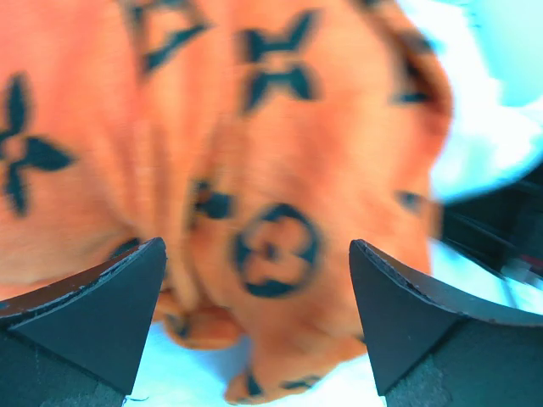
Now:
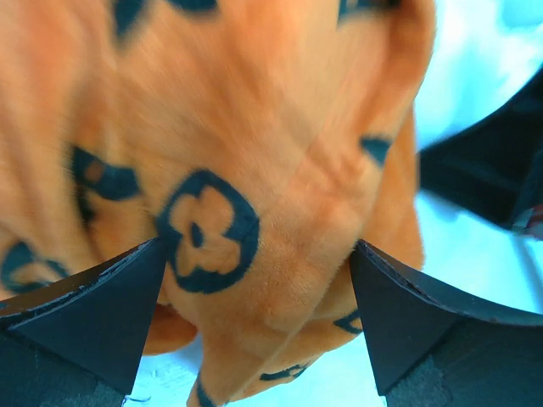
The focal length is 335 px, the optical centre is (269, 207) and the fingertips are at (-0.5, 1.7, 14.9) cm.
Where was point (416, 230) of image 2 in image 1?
[426, 263]
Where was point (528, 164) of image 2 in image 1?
[514, 220]
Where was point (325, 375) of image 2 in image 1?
[335, 388]
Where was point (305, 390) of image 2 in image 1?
[316, 401]
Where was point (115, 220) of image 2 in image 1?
[208, 233]
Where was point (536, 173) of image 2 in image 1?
[523, 225]
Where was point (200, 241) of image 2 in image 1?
[272, 257]
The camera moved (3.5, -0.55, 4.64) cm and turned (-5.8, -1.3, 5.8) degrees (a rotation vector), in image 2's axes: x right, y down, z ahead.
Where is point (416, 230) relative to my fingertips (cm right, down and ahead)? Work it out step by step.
Match in image 1: (426, 263)
Lens distortion: small, but the shift is too small to rely on once the turn is undone
Estimated depth ~ 16.0 cm
Right of the camera = (x - centre x) * depth / focal length = (416 - 269) * 16.0 / 335 = 7.0 cm
Down from the camera = (y - centre y) * depth / focal length = (230 - 207) * 16.0 / 335 = 1.1 cm
Offset = (right, down, depth) - fingertips = (7.0, 1.1, 16.0) - (-0.5, 1.7, 14.9) = (7.5, -0.6, 1.1) cm
Would the fingertips close on that exact spot? no
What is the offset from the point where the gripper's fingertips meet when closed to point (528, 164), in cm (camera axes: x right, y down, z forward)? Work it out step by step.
Match in image 1: (514, 220)
Lens distortion: small
Without the rotation = (514, 220) rotated by (5.8, 1.3, -5.8) degrees = (525, 160)
Shift in y = 160 - 164 = -4 px, too small to triangulate
Estimated depth ~ 16.9 cm
Right of the camera ~ 13.3 cm
Down from the camera ~ -2.2 cm
Offset = (right, down, depth) - fingertips = (13.3, -2.2, 16.9) - (-0.5, 1.7, 14.9) = (13.8, -3.9, 2.0) cm
Would the fingertips close on that exact spot? no
